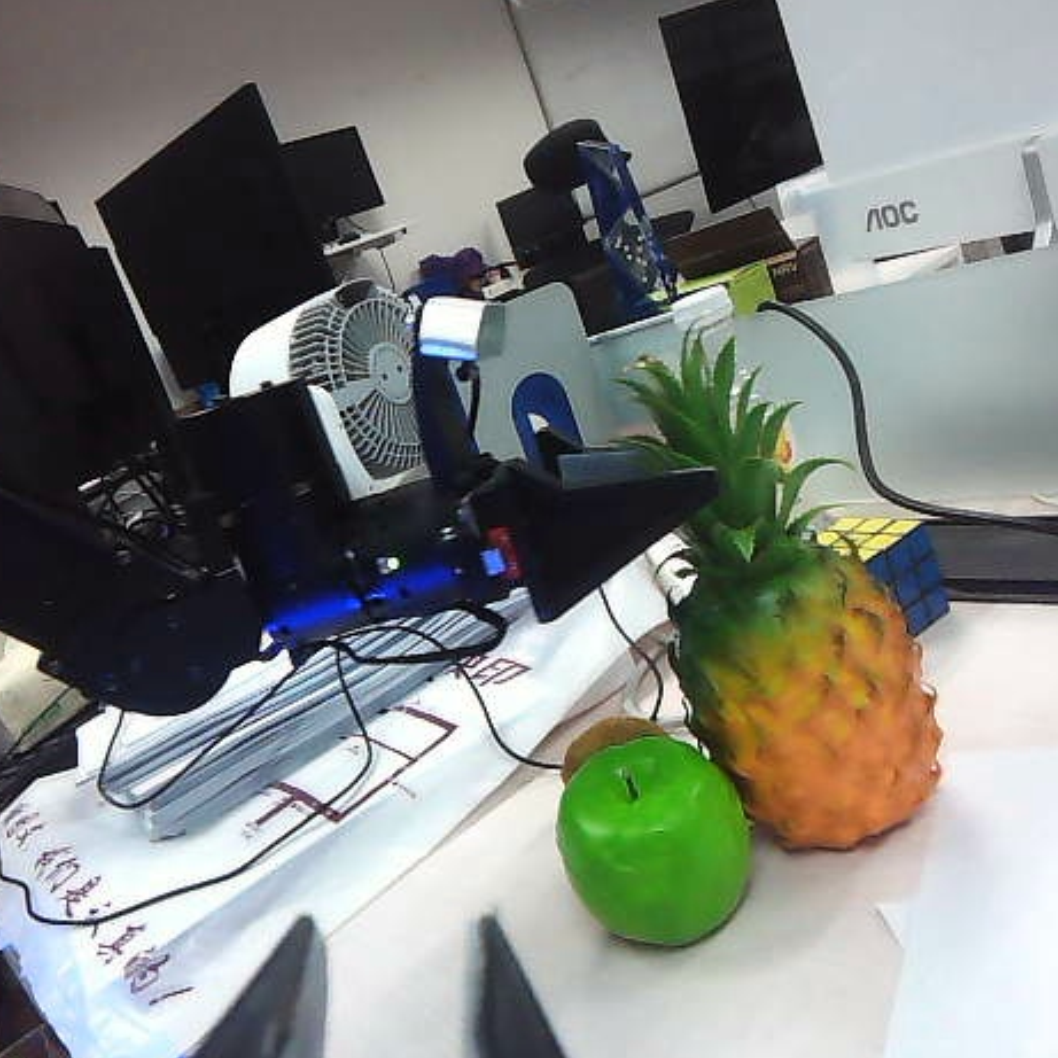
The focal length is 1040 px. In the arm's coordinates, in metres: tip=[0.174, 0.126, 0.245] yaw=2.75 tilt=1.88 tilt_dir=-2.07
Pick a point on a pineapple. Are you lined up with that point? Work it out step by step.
Pineapple: pixel (797, 673)
Going straight down, the gripper lands: below the picture
Error right in the picture: about 0.085 m
Error up in the picture: about 0.310 m
Picture right, in the arm's axes = (cos(yaw), sin(yaw)) = (cos(2.75), sin(2.75)) = (-0.924, 0.382)
Picture up, in the arm's axes = (-sin(yaw), cos(yaw)) = (-0.382, -0.924)
Move = error right * picture right + error up * picture up = 0.085 * (-0.924, 0.382) + 0.310 * (-0.382, -0.924) = (-0.197, -0.254) m
Target = tip + move = (0.174, 0.126) + (-0.197, -0.254) = (-0.023, -0.128) m
Length of the move = sqrt((-0.197)^2 + (-0.254)^2) = 0.321 m
Lined up (within 0.02 m)? 0.321 >= 0.02, so no
